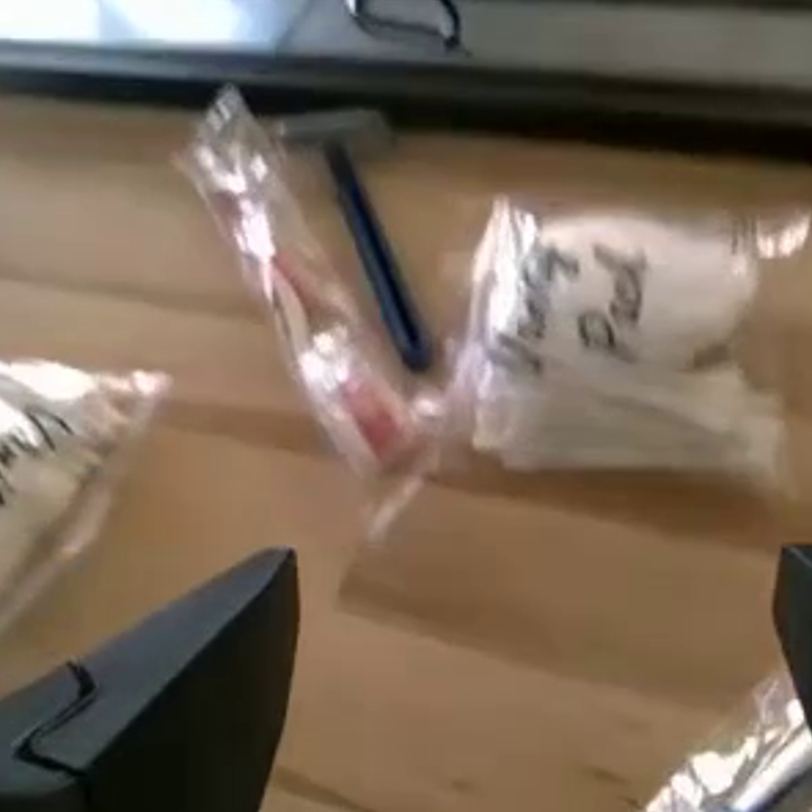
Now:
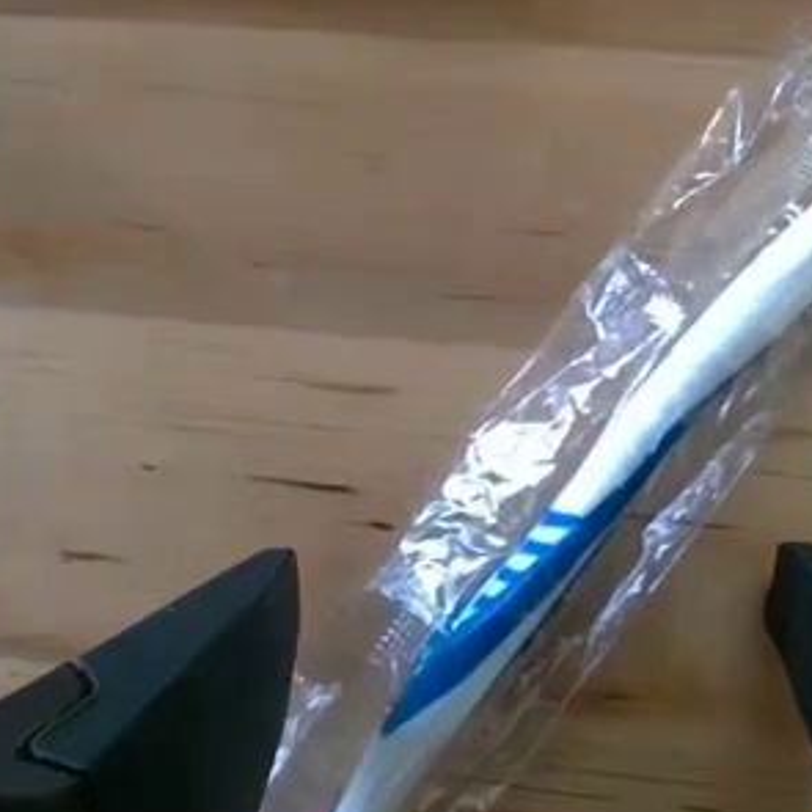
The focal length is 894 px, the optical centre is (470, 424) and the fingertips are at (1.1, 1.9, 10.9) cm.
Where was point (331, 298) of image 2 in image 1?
[619, 667]
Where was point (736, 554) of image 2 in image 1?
out of view
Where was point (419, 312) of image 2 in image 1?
[667, 683]
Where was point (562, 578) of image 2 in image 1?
out of view
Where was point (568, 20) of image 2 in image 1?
[756, 539]
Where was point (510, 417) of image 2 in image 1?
[713, 750]
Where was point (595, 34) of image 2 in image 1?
[771, 548]
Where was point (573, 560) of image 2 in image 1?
out of view
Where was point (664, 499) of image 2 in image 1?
out of view
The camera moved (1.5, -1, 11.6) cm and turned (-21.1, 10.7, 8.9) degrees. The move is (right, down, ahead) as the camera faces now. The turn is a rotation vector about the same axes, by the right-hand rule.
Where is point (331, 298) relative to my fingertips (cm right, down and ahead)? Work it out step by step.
In image 1: (619, 667)
Lens distortion: small
Corrected for the turn = (619, 667) rotated by (21.1, -10.7, -8.9) degrees = (457, 319)
Parallax in x = 457 - 331 = 126 px
Pixels from centre = 457 - 470 = -13 px
Depth = (focal length · move right - pixels from centre · move ahead) / parallax = (894 · 1.5 - (-13) · 11.6) / 126 = (1341 - (-150.8)) / 126 = 1491.8 / 126 = 11.8 cm
Right of the camera = (x - centre x) · depth / focal length = (331 - 470) · 11.8 / 894 = -1.8 cm
Down from the camera = (y - centre y) · depth / focal length = (298 - 424) · 11.8 / 894 = -1.7 cm
Offset = (right, down, depth) - fingertips = (-1.8, -1.7, 11.8) - (1.1, 1.9, 10.9) = (-2.9, -3.6, 0.9) cm
Is that point where the fingertips would close? no
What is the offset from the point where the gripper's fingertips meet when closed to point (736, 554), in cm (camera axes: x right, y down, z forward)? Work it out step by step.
In image 1: out of view, so can't triangulate
Depth ≈ 11.2 cm
Right of the camera = (x - centre x) · depth / focal length = (736 - 470) · 11.2 / 894 = 3.3 cm
Down from the camera = (y - centre y) · depth / focal length = (554 - 424) · 11.2 / 894 = 1.6 cm
Offset = (right, down, depth) - fingertips = (3.3, 1.6, 11.2) - (1.1, 1.9, 10.9) = (2.2, -0.3, 0.3) cm
Is that point where the fingertips would close? maybe
